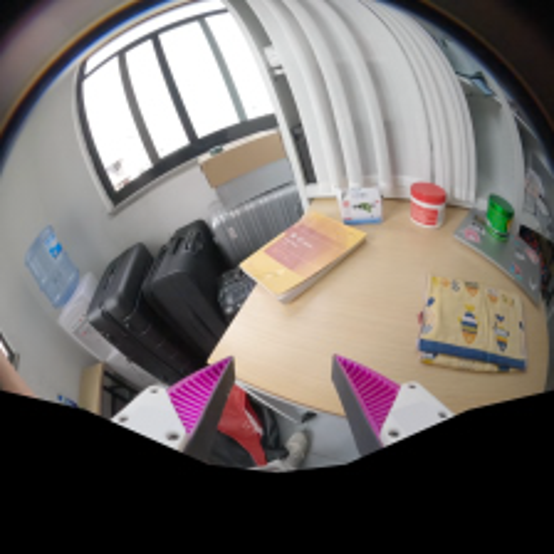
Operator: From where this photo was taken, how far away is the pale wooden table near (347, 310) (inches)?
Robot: 13.2in
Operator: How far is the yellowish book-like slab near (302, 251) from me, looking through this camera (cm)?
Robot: 44.3cm
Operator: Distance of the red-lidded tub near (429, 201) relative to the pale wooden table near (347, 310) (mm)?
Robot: 316mm
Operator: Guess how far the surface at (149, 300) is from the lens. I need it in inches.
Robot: 29.3in
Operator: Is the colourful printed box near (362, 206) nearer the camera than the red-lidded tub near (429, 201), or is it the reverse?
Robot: the red-lidded tub
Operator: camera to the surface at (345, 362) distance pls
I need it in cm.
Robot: 13.2cm
